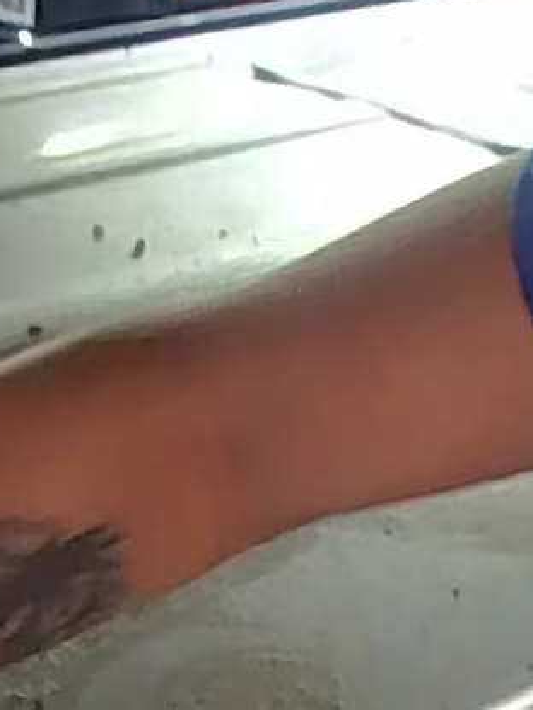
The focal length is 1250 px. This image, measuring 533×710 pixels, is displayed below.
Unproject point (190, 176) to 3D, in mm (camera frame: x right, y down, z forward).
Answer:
(-54, -127, 941)

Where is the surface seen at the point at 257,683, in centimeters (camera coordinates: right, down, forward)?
(-0.5, 14.0, 52.2)

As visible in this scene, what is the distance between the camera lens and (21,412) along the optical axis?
330mm

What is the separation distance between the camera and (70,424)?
0.327m

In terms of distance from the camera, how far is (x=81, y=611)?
350mm

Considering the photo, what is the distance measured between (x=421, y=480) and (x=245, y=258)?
530 millimetres

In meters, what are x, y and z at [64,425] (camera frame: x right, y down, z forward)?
(-0.052, 0.019, 0.327)

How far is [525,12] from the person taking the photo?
1.410m

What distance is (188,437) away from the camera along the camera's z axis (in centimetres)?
32.5

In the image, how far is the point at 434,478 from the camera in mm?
312

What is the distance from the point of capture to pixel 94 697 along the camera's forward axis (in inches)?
20.02

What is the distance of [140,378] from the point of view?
329mm

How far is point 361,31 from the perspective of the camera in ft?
4.261

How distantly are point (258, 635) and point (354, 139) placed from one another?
0.545 meters
